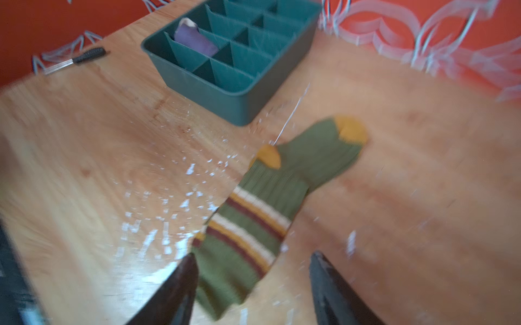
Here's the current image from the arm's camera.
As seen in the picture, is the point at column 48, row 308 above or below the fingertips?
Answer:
below
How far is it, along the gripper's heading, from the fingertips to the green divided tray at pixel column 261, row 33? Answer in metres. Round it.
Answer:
0.37 metres
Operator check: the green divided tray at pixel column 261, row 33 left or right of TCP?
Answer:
right
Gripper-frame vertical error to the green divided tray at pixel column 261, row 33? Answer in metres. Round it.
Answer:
up 0.13 metres
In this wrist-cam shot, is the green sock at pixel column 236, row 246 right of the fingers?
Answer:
no
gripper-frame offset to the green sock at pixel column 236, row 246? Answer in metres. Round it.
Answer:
left 0.02 metres, down 0.12 metres, forward 0.10 metres
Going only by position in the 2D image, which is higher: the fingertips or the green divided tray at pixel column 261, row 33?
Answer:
the green divided tray at pixel column 261, row 33
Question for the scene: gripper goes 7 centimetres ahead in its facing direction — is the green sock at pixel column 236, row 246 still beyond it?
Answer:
yes
